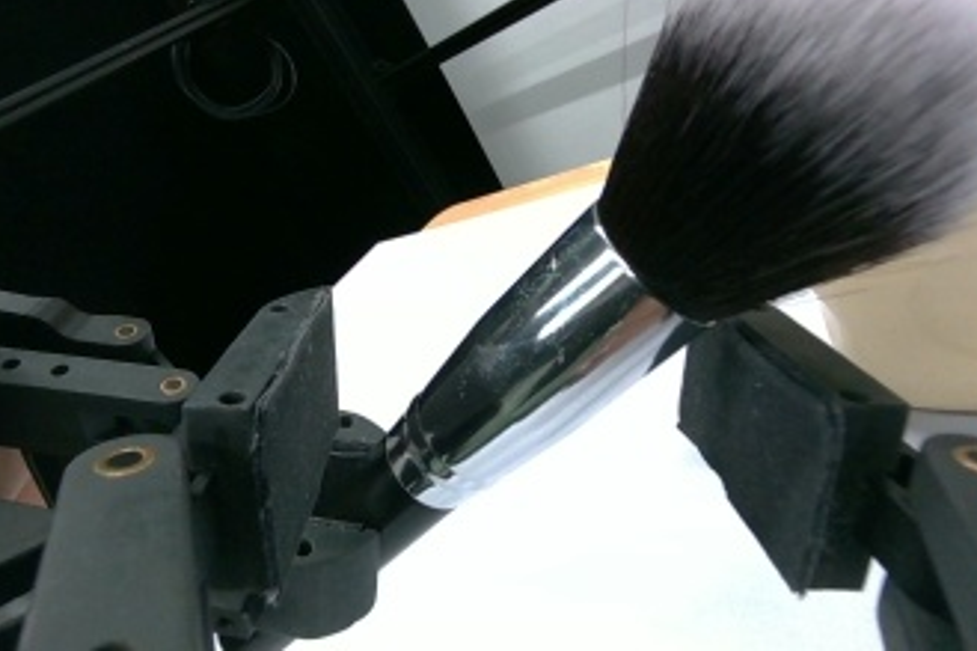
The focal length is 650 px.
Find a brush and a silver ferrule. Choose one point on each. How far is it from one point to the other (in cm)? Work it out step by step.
Brush: pixel (809, 153), depth ≈ 5.8 cm
Silver ferrule: pixel (574, 334), depth ≈ 8.3 cm
Difference across the image ≈ 2.4 cm
Depth difference = 8.3 − 5.8 = 2.5 cm
Straight-line distance = √(difference across the image² + depth difference²) = √(2.4² + 2.5²) = 3.5 cm
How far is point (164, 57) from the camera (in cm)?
126.7
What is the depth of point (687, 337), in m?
0.082
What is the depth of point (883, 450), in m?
0.063
